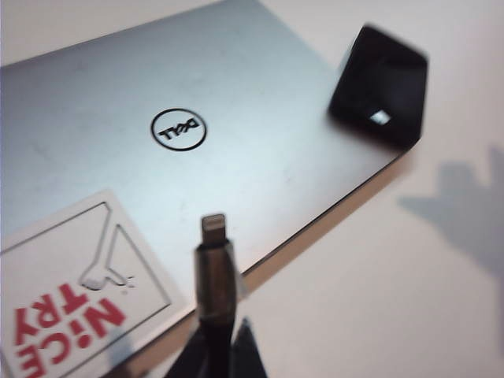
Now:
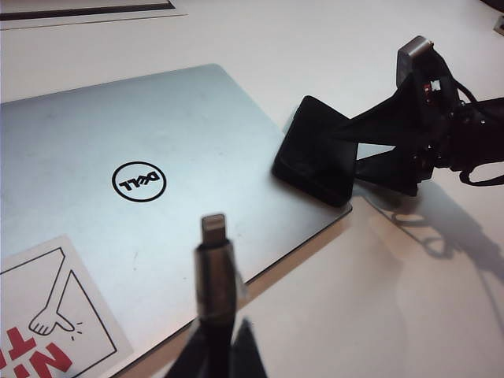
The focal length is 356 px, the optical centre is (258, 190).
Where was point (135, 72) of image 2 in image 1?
[164, 15]
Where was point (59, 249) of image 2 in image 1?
[103, 203]
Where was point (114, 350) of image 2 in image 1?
[168, 303]
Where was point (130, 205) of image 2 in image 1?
[171, 154]
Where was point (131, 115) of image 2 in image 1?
[163, 60]
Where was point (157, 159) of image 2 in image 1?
[194, 104]
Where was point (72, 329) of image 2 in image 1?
[124, 283]
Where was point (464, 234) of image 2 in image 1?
out of view
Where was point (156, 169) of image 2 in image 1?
[195, 116]
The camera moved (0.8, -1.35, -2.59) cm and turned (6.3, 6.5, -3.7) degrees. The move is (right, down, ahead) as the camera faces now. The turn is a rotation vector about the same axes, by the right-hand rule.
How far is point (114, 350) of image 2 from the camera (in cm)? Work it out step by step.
In image 1: (168, 303)
Lens distortion: small
Corrected for the turn = (168, 303) rotated by (-6.3, -6.5, 3.7) degrees = (109, 345)
Parallax in x = 109 - 114 = -5 px, too small to triangulate
Estimated depth ~ 20.8 cm
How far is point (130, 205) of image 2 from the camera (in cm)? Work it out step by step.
In image 1: (171, 154)
Lens distortion: small
Corrected for the turn = (171, 154) rotated by (-6.3, -6.5, 3.7) degrees = (129, 186)
Parallax in y = 186 - 205 = -19 px
Pixels from centre = 186 - 190 = -4 px
Depth = (focal length * move down - pixels from centre * move ahead) / parallax = (356 * (-1.35) - (-4) * (-2.59)) / (-19) = (-480.6 - 10.36) / (-19) = -490.96 / (-19) = 25.8 cm
